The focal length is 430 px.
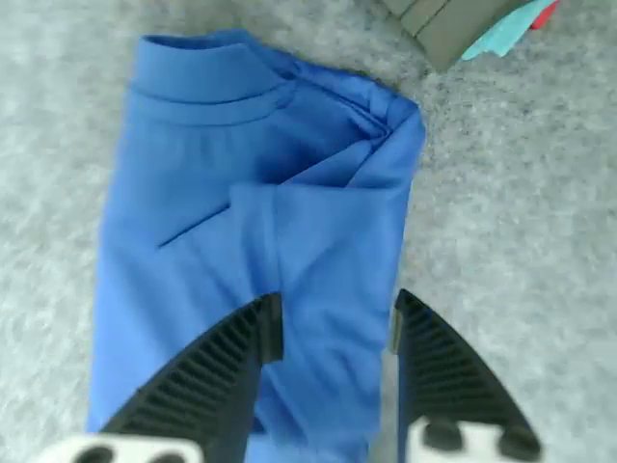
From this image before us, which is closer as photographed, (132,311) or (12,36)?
(132,311)

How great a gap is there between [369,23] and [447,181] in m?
0.070

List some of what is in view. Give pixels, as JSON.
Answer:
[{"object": "folded blue shirt", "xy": [240, 192]}]

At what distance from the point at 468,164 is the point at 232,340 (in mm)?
119

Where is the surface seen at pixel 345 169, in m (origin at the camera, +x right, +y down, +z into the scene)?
(0.013, -0.022, 0.150)

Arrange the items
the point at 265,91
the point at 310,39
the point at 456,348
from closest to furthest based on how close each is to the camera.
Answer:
1. the point at 456,348
2. the point at 265,91
3. the point at 310,39

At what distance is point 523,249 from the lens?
0.177 m

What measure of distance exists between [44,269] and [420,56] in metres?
0.194

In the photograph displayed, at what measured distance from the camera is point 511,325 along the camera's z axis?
18.2 cm

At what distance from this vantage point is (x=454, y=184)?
177 millimetres

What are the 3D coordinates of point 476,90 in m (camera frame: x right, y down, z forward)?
(0.066, -0.055, 0.170)

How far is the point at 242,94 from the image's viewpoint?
154mm

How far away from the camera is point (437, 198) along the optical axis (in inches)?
7.02

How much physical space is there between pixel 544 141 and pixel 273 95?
106 millimetres

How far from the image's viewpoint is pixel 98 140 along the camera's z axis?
0.195 m

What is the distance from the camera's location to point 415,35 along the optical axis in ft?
0.410

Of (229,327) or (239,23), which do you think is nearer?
(229,327)

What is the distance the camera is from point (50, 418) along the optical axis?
221mm
